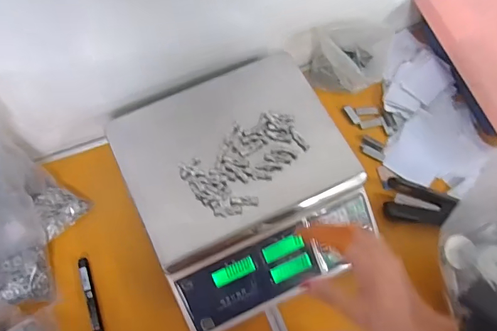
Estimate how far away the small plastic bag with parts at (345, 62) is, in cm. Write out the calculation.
Edge pixels: (310, 57), (386, 57)
Real span ≈ 12.0 cm
Span in pixels = 386 − 310 = 76 px
Focal length ≈ 410 px
Depth = focal length × real span / span in pixels = 410 × 12.0 / 76 = 64.7 cm
